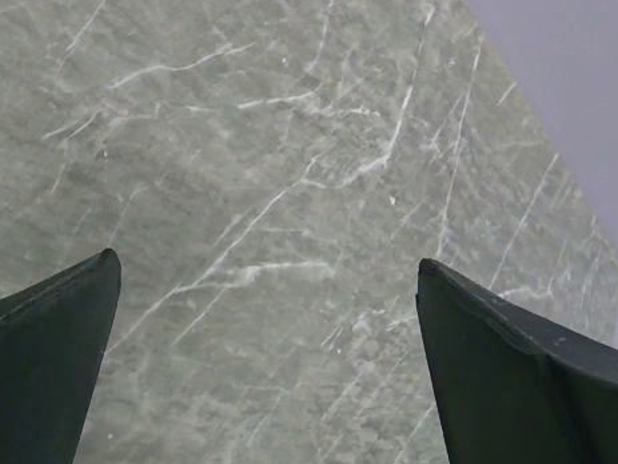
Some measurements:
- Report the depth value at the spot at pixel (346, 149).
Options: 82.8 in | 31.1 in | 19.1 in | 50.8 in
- 19.1 in
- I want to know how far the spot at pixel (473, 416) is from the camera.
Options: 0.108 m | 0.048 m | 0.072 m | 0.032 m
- 0.108 m
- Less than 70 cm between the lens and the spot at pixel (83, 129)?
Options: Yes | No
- Yes
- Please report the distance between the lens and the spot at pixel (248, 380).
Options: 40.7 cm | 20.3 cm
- 40.7 cm
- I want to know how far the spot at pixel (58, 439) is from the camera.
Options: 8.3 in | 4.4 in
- 4.4 in
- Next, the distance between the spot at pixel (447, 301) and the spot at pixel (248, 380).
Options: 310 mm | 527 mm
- 310 mm
